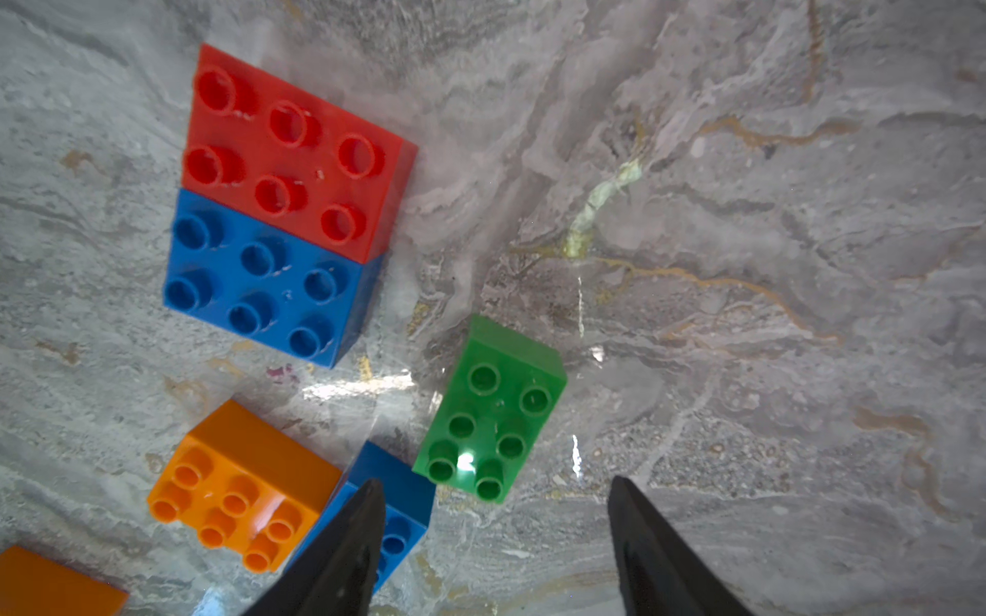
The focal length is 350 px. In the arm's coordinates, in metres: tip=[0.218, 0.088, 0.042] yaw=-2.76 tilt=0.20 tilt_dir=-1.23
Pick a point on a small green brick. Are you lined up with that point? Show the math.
Small green brick: at (508, 381)
Going straight down, the gripper lands at: (495, 469)
Error right in the image ≈ 0.004 m
Error up in the image ≈ 0.028 m
Image right, in the arm's axes = (cos(yaw), sin(yaw)) = (cos(-2.76), sin(-2.76)) = (-0.928, -0.372)
Image up, in the arm's axes = (-sin(yaw), cos(yaw)) = (0.372, -0.928)
Move = error right · image right + error up · image up = 0.004 · (-0.928, -0.372) + 0.028 · (0.372, -0.928) = (0.007, -0.027) m
Target = tip + move = (0.218, 0.088) + (0.007, -0.027) = (0.225, 0.061) m
Length of the move = √(0.007² + (-0.027)²) = 0.028 m
Lined up (within 0.02 m)? 0.028 ≥ 0.02, so no
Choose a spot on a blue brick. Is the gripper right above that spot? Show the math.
Blue brick: at (254, 281)
Going straight down, the gripper lands at: (495, 469)
Error right in the image ≈ -0.065 m
Error up in the image ≈ 0.054 m
Image right, in the arm's axes = (cos(yaw), sin(yaw)) = (cos(-2.76), sin(-2.76)) = (-0.928, -0.372)
Image up, in the arm's axes = (-sin(yaw), cos(yaw)) = (0.372, -0.928)
Move = error right · image right + error up · image up = -0.065 · (-0.928, -0.372) + 0.054 · (0.372, -0.928) = (0.080, -0.026) m
Target = tip + move = (0.218, 0.088) + (0.080, -0.026) = (0.298, 0.062) m
Length of the move = √(0.080² + (-0.026)²) = 0.084 m
Lined up (within 0.02 m)? 0.084 ≥ 0.02, so no
